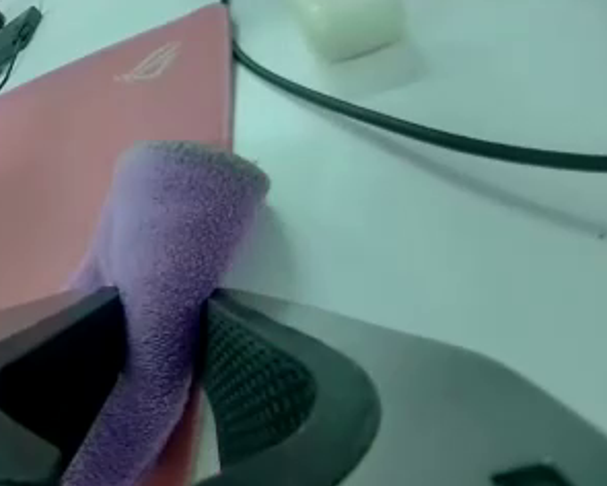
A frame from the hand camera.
the cloth seen at (180, 200) observed depth: 9.3 centimetres
which farther the point at (149, 349) or the point at (99, 163): The point at (99, 163)
the point at (17, 134) depth: 18.0 centimetres
true distance the point at (99, 163) to the cloth seen at (180, 200): 10.7 centimetres
